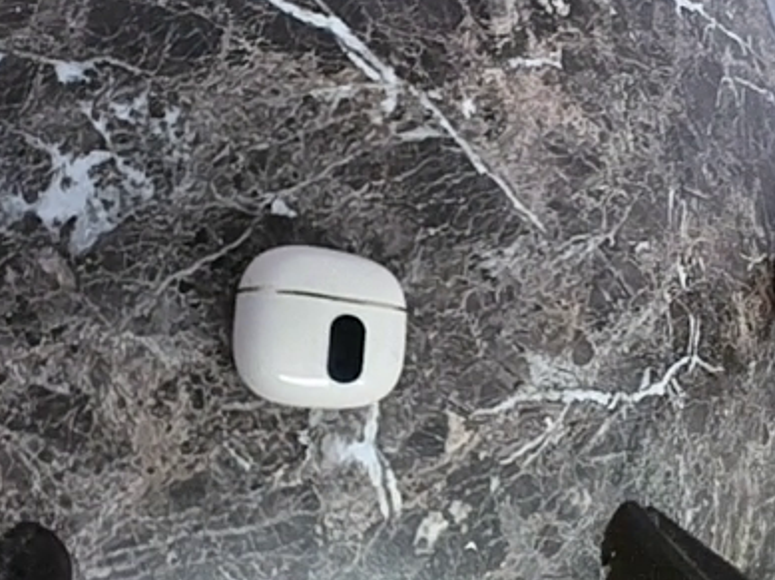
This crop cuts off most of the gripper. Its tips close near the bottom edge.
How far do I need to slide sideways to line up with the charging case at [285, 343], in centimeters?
left by 1.3 cm
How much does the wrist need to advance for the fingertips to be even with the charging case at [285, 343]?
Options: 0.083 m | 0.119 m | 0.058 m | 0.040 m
0.083 m
